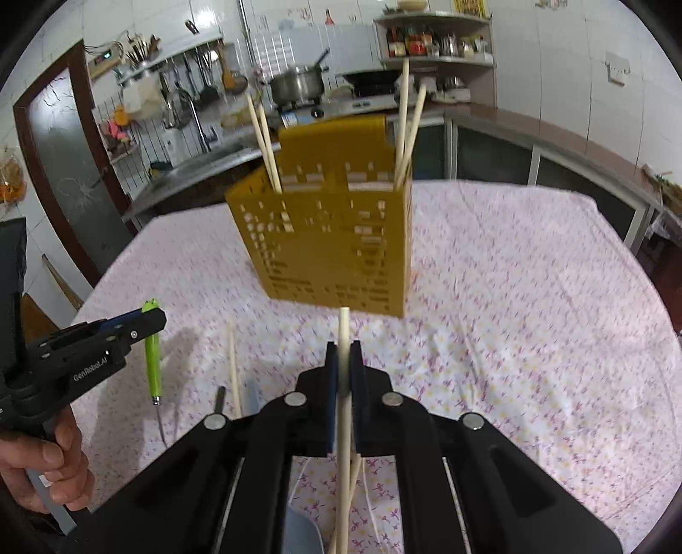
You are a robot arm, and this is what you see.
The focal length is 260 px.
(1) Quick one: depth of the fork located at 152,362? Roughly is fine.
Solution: 6 inches, roughly.
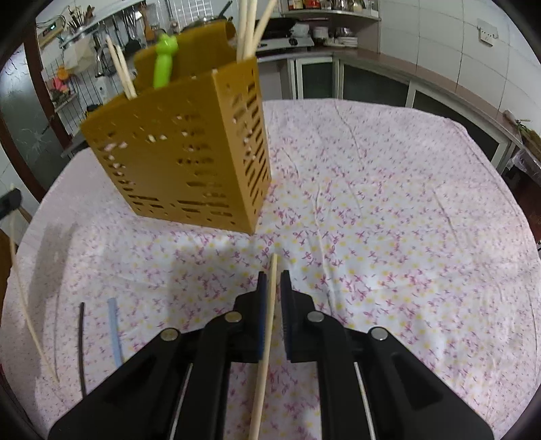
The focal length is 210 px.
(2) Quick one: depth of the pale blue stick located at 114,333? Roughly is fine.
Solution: 5 inches, roughly.
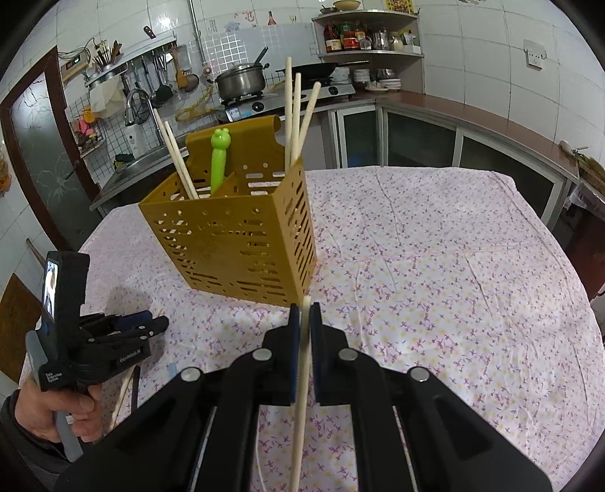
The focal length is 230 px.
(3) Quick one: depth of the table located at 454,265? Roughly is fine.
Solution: 9 inches, roughly.
